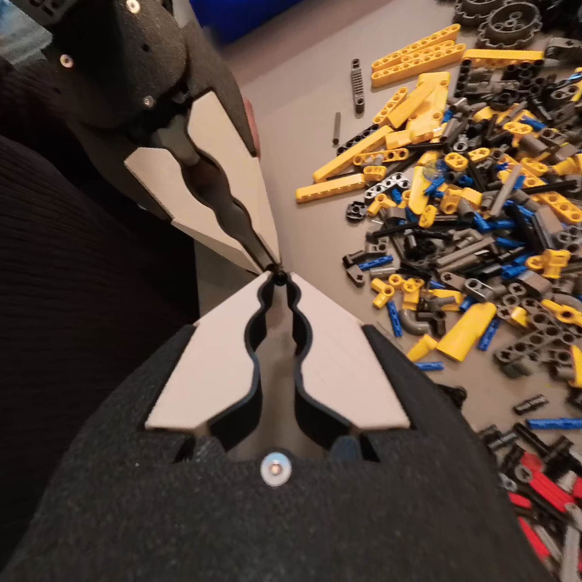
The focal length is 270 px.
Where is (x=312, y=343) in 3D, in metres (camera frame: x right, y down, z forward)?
(0.007, 0.018, 0.088)

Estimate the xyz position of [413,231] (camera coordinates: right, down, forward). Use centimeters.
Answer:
(8.5, -4.1, 19.0)

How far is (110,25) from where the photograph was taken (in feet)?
0.46

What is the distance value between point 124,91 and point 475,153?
0.717 ft

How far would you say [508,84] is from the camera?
0.20m

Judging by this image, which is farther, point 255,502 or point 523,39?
point 523,39

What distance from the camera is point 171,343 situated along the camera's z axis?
0.283 feet

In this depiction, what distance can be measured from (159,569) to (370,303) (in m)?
0.17

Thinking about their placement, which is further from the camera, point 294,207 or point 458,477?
point 294,207

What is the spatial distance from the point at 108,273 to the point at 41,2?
139 millimetres

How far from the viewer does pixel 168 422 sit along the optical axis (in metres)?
0.06

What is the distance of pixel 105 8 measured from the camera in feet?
0.45

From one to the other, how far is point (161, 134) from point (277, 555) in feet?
0.66

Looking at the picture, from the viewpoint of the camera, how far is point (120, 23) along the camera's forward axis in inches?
5.48

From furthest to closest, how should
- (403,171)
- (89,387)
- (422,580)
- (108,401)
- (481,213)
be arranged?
1. (403,171)
2. (481,213)
3. (89,387)
4. (108,401)
5. (422,580)

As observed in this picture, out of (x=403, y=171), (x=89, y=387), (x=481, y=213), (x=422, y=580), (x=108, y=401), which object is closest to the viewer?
(x=422, y=580)

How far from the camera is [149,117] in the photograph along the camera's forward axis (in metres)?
0.15

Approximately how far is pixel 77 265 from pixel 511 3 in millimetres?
372

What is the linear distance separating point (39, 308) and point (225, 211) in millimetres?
150

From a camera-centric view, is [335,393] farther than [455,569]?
Yes

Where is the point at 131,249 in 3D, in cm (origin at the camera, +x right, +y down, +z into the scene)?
(-13.6, -3.4, 22.5)

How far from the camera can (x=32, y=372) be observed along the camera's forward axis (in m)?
0.14

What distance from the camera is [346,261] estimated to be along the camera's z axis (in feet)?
0.63
